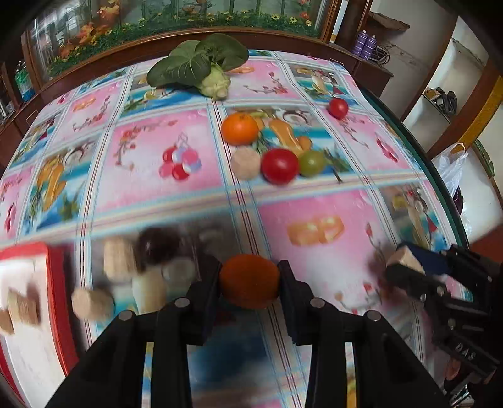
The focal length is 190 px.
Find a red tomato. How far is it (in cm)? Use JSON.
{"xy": [280, 163], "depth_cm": 14.1}
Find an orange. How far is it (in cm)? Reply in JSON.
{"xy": [248, 278], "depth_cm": 9.2}
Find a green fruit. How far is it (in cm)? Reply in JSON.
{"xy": [311, 162], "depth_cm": 15.5}
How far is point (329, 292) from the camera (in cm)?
12.6
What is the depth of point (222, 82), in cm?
19.1
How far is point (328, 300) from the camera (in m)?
0.123
